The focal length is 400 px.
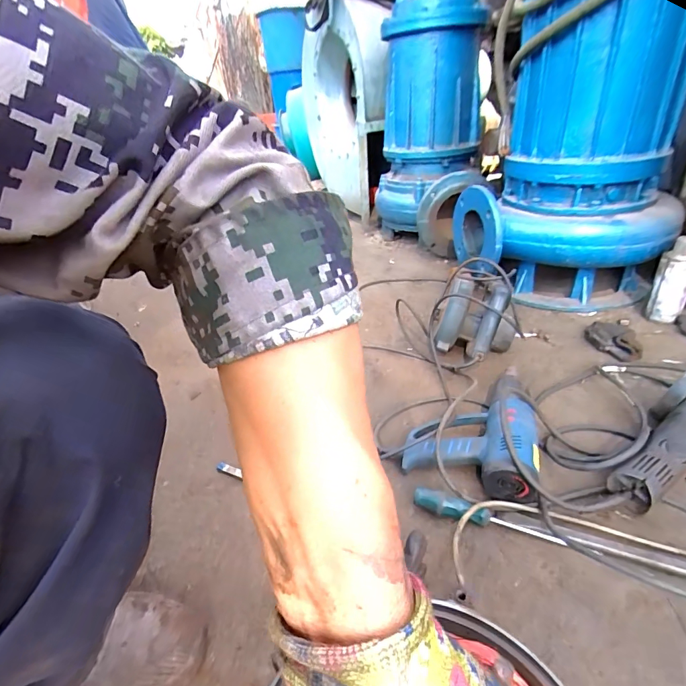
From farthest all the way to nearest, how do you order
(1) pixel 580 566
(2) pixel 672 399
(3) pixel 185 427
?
(3) pixel 185 427 > (2) pixel 672 399 > (1) pixel 580 566

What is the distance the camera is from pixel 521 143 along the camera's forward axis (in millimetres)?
940

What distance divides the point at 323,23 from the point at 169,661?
1.944m

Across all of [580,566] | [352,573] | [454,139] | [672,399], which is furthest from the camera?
[454,139]

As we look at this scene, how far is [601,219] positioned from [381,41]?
2.999 feet

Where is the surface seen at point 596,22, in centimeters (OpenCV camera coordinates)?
(43.9, -55.6, 70.8)

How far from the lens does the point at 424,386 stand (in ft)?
2.630

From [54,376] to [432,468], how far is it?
0.531 meters

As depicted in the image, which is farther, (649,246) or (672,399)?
(649,246)

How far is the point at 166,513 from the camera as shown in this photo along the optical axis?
60.9cm

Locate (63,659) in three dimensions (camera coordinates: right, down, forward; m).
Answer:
(-0.193, 0.218, 0.273)

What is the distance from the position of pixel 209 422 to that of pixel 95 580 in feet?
1.703

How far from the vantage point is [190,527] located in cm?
57.4

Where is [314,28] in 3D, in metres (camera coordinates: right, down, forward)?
(-0.118, -1.270, 1.625)

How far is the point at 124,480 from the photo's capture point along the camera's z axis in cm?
23.3

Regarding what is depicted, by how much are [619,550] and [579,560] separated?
0.155ft

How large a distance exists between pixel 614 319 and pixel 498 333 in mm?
308

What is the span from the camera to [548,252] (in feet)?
2.973

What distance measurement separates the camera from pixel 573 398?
2.365 feet

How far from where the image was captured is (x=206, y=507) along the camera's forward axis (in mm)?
599

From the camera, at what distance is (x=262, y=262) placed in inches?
7.15

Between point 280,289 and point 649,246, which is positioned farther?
point 649,246
